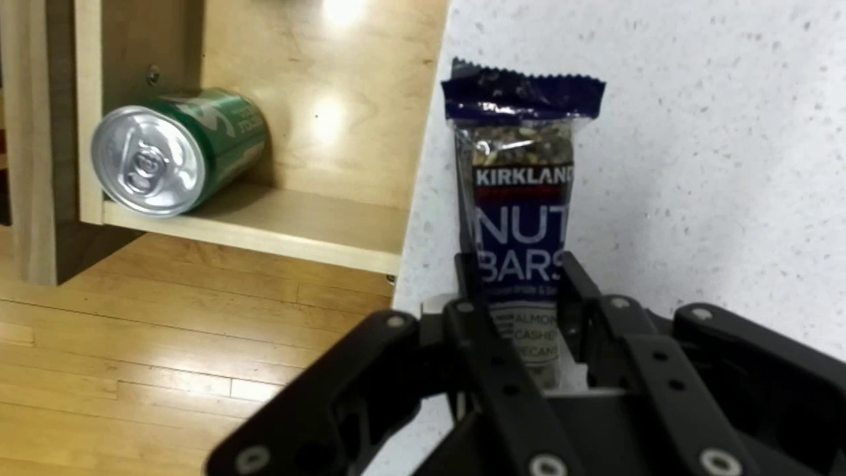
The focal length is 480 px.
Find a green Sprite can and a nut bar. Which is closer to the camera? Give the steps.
Green Sprite can: at (230, 133), depth ~ 26.7 cm
Nut bar: at (522, 158), depth ~ 13.4 cm
Comparison: 13.4 < 26.7
Closer: nut bar
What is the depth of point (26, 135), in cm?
22.4
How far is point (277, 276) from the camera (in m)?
1.120
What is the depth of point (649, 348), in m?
0.099
